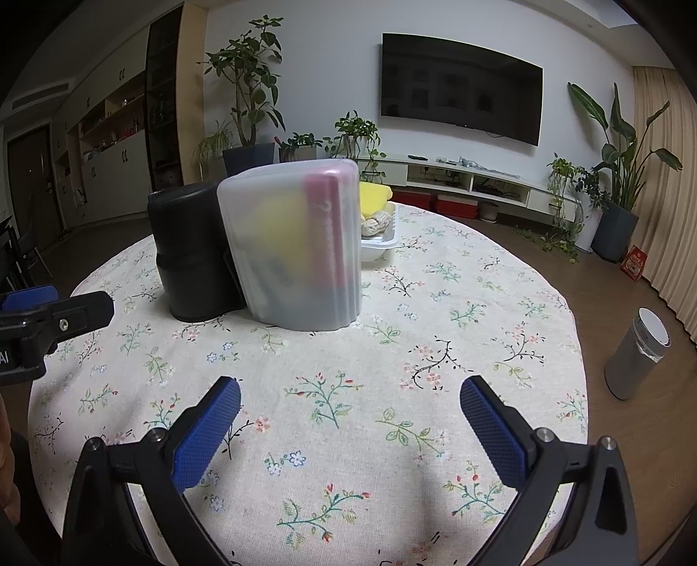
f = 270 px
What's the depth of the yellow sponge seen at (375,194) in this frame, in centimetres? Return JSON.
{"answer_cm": 39.4}
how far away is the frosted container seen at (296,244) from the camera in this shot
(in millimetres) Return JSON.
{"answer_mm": 172}
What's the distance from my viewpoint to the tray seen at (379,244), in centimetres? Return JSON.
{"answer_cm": 27.2}
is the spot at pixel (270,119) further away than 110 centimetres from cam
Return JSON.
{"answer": true}
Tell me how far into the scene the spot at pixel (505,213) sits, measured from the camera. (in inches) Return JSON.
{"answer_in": 71.9}
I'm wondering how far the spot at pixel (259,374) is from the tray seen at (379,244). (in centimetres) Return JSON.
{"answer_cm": 17.5}
